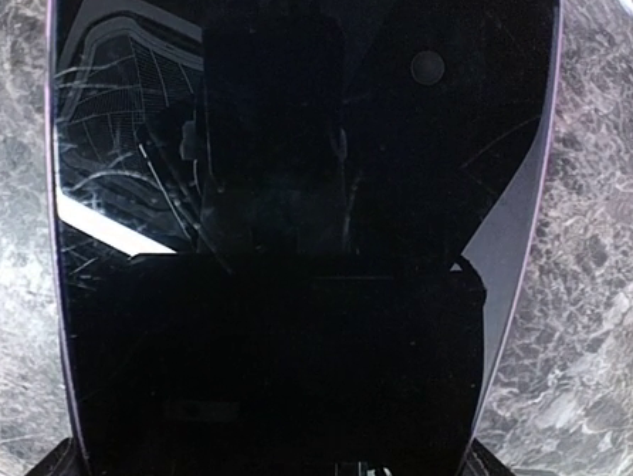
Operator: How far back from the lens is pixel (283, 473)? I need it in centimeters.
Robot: 8.2
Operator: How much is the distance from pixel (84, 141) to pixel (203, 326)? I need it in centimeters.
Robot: 3.2
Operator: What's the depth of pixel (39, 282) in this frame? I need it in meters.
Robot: 0.082
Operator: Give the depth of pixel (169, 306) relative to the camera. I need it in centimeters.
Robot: 7.0
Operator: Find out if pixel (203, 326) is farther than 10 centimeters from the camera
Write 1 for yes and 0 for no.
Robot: 0
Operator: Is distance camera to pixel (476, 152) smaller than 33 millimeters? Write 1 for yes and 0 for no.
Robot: 0
